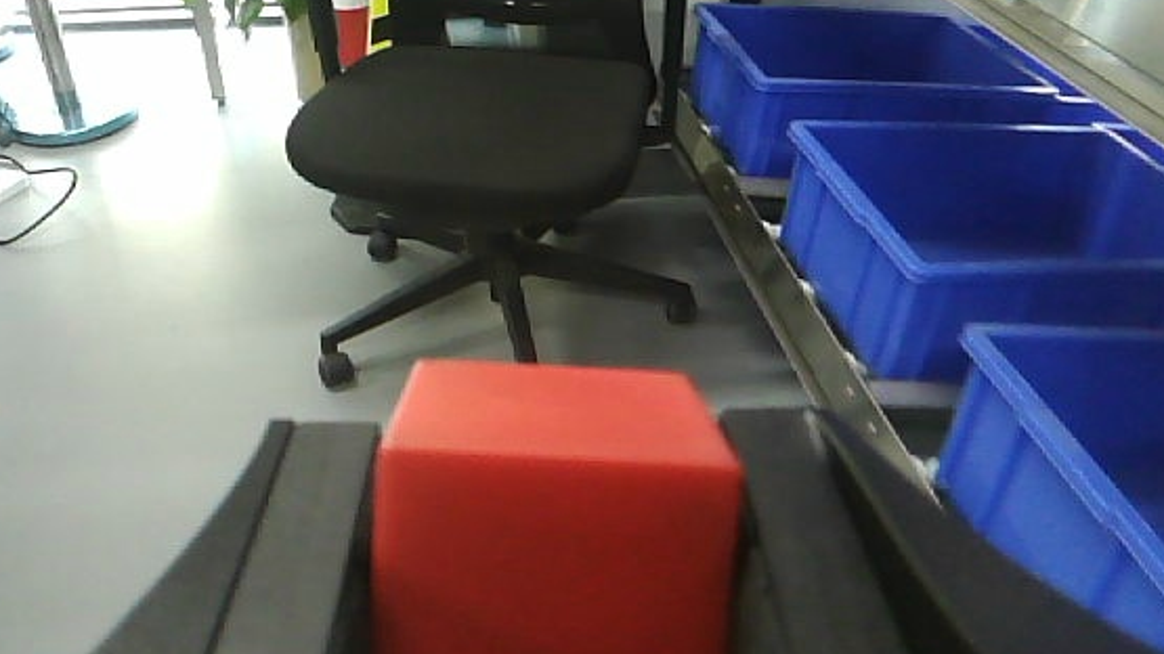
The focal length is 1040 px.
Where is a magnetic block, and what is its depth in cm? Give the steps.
Location: (558, 504)
Edges: (372, 550), (735, 550)
Apparent size = 735 - 372 = 363 px
Actual size: about 3.1 cm
Distance = focal length * actual size / apparent size = 1040 * 3.1 / 363 = 8.9 cm
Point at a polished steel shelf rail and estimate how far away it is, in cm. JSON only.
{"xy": [1104, 5], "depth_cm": 68.3}
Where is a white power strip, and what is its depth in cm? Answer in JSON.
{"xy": [7, 183], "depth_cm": 217.7}
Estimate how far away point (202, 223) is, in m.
2.059
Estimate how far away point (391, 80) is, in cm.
155.5
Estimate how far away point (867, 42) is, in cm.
173.3
